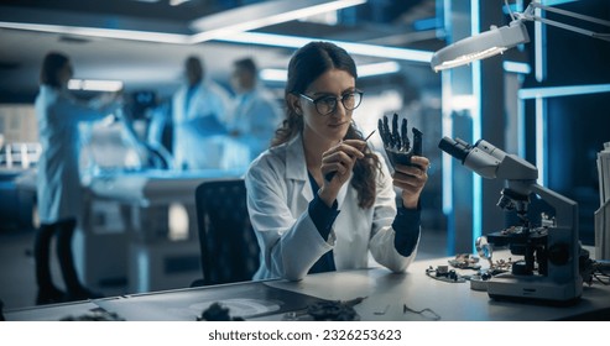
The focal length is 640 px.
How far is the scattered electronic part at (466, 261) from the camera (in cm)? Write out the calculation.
Edges: (448, 260), (479, 262)
Actual span ≈ 9.4 cm
Apparent span = √((479 − 448)² + (262 − 260)²) = 31 px
Distance = focal length × actual span / apparent span = 640 × 9.4 / 31 = 194.1 cm
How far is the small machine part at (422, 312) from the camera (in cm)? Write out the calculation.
Edges: (402, 307), (441, 317)
Actual span ≈ 9.0 cm
Apparent span = √((441 − 402)² + (317 − 307)²) = 40 px
Distance = focal length × actual span / apparent span = 640 × 9.0 / 40 = 144.0 cm
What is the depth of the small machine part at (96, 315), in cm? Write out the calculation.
Edges: (59, 319), (125, 319)
Actual span ≈ 14.1 cm
Apparent span = 125 − 59 = 66 px
Distance = focal length × actual span / apparent span = 640 × 14.1 / 66 = 136.7 cm
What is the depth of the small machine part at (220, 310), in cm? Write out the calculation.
Edges: (196, 319), (244, 319)
Actual span ≈ 9.9 cm
Apparent span = 244 − 196 = 48 px
Distance = focal length × actual span / apparent span = 640 × 9.9 / 48 = 132.0 cm
